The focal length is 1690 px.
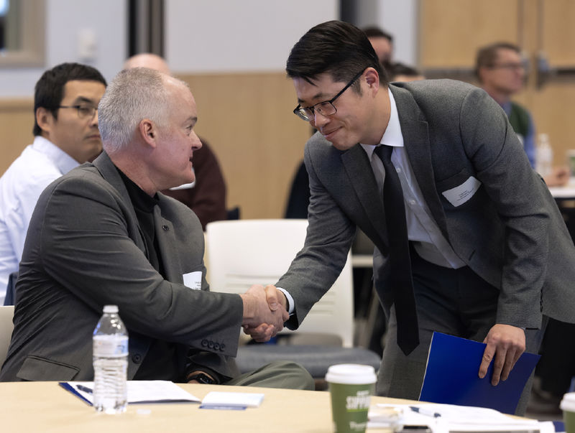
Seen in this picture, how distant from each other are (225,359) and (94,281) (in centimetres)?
66

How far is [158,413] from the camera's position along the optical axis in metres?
2.99

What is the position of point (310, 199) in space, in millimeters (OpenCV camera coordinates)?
(70, -49, 5043)

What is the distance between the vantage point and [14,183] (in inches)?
232

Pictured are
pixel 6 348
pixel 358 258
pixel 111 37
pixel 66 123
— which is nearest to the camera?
pixel 6 348

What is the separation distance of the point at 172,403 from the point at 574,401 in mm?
955

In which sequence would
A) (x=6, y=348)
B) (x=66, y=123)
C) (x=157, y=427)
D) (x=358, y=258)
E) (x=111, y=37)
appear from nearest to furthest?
(x=157, y=427) < (x=6, y=348) < (x=66, y=123) < (x=358, y=258) < (x=111, y=37)

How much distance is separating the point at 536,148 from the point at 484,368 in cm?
790

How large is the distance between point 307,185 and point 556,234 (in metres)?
4.96

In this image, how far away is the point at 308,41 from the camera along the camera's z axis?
13.6 ft

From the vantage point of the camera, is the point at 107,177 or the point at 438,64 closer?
the point at 107,177

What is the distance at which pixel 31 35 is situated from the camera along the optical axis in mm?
12617

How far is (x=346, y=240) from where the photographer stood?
16.2 ft

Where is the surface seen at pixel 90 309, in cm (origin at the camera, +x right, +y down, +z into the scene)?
(-46, 22, 398)

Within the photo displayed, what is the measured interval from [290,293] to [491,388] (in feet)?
2.64

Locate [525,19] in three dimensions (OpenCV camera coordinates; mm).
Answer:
(1841, -1521, 13023)

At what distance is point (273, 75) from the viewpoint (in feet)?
40.7

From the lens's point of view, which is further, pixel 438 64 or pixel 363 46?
pixel 438 64

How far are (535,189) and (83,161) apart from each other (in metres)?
2.71

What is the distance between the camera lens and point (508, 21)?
12969 mm

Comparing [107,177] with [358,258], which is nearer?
[107,177]

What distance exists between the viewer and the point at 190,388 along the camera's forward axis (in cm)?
339

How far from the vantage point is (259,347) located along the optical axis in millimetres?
6918
